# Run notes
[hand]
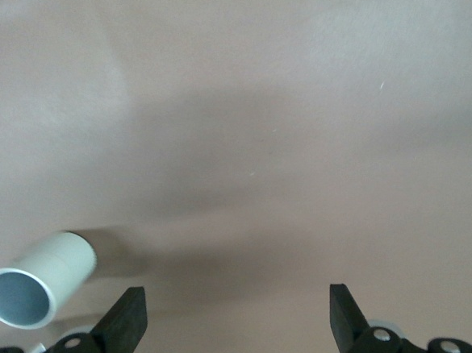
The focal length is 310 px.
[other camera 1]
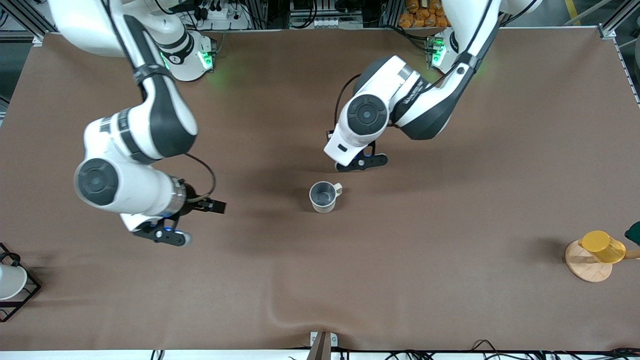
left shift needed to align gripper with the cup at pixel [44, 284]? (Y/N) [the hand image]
Y.
